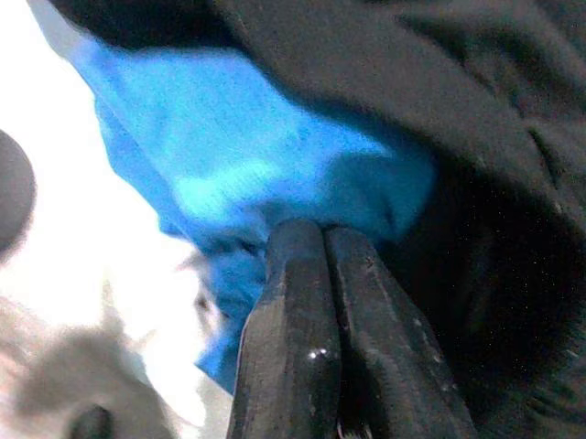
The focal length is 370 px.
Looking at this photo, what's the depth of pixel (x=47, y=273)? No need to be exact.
Somewhere near 62 cm.
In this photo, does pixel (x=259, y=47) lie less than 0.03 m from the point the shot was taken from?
No
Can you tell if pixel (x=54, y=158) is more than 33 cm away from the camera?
Yes
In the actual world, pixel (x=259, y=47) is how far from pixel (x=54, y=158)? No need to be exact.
About 72 cm apart.
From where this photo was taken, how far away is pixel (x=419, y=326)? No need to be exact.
Close to 6 cm.
